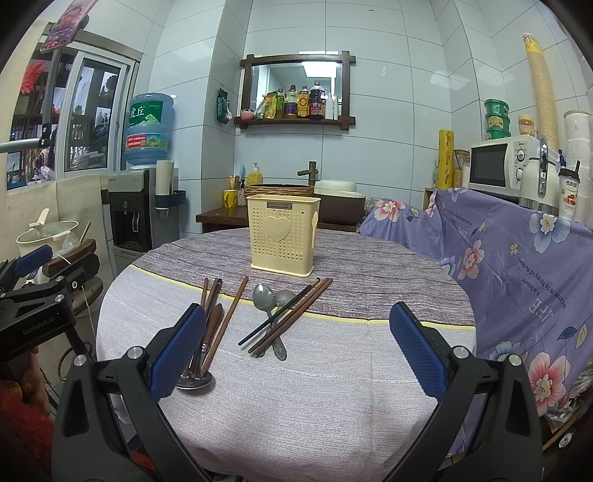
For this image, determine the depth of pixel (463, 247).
It's roughly 759 mm from the lens.
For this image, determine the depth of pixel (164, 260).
It's roughly 494 mm from the lens.
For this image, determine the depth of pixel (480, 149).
It's roughly 753 mm from the lens.
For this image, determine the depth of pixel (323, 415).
It's roughly 163 mm from the lens.
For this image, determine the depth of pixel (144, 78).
It's roughly 925 mm from the lens.
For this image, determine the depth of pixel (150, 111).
It's roughly 822 mm from the lens.
